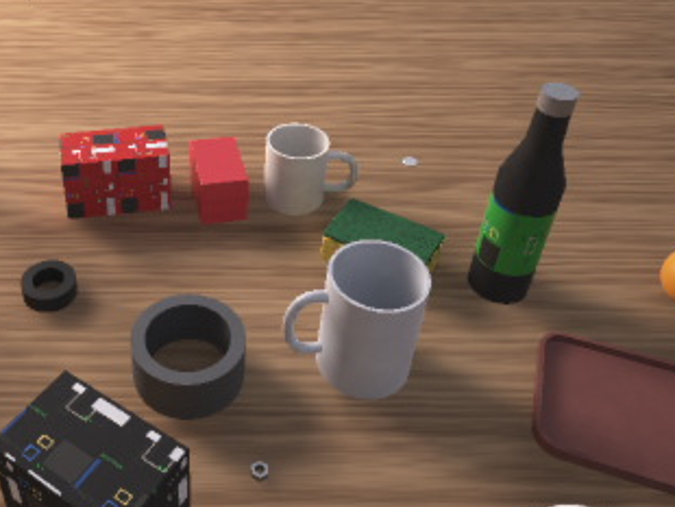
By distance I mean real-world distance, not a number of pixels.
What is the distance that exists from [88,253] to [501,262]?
0.42 metres

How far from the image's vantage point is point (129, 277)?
0.77m

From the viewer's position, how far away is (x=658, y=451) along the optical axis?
697 mm

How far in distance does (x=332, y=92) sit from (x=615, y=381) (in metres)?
0.54

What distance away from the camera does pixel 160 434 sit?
1.503 feet

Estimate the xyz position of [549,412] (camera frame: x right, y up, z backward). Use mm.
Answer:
(179, -135, -711)

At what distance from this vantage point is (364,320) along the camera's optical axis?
631 mm

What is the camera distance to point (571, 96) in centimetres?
66.5

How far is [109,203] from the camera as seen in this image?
32.31 inches

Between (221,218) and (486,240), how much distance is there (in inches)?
11.12

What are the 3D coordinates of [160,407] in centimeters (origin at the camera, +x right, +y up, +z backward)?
(-15.3, -13.3, -65.0)

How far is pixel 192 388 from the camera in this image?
628 millimetres

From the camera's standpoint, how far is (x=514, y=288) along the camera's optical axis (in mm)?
791
